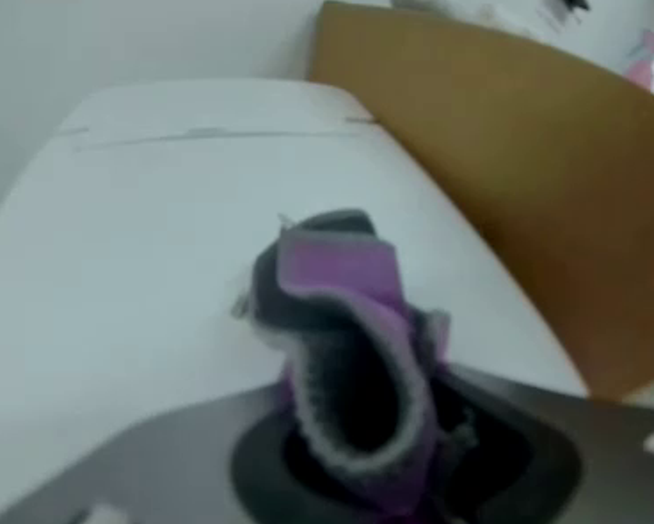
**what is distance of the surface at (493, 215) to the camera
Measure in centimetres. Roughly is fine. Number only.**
23

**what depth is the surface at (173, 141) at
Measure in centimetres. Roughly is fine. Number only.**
23

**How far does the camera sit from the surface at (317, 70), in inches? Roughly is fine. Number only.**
20

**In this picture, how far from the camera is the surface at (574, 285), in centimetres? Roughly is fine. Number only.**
17

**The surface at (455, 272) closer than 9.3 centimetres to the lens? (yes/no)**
No

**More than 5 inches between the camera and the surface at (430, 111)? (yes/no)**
Yes

